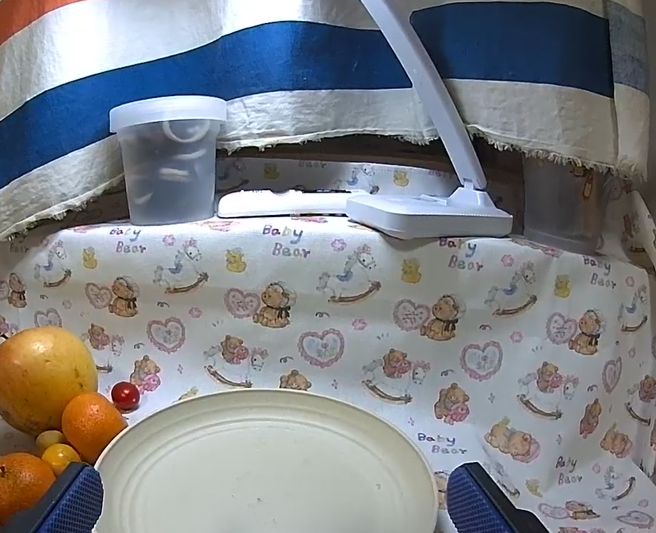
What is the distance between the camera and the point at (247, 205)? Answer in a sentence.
The point at (247, 205) sits about 35.4 cm away.
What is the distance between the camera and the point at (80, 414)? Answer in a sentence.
The point at (80, 414) sits about 22.0 cm away.
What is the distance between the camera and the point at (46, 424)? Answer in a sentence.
The point at (46, 424) sits about 22.3 cm away.
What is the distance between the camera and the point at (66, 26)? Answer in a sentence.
The point at (66, 26) sits about 26.9 cm away.
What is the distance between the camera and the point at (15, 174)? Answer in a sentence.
The point at (15, 174) sits about 28.1 cm away.
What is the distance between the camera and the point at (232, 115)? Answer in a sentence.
The point at (232, 115) sits about 35.5 cm away.
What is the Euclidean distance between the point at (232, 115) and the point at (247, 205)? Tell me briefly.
approx 8.7 cm
